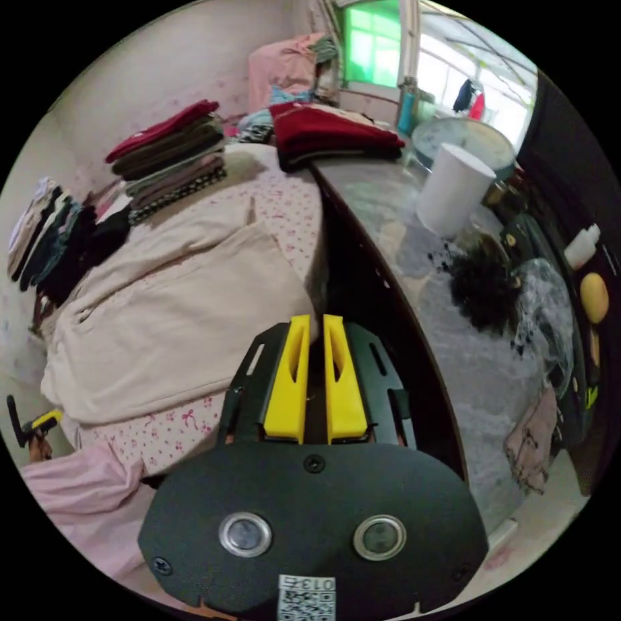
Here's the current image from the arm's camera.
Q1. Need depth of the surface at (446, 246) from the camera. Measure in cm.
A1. Roughly 39.6 cm from the viewpoint.

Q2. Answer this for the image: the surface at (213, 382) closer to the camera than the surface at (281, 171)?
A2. Yes

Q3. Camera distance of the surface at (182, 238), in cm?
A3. The surface at (182, 238) sits about 51.0 cm away.

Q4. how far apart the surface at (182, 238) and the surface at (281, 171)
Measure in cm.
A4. Best guess: 44.6 cm.

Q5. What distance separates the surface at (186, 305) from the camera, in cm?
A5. Maybe 41.0 cm.

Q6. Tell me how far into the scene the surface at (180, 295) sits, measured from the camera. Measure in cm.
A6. It's about 42.3 cm away.

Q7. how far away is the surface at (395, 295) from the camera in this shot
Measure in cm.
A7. Approximately 37.9 cm.

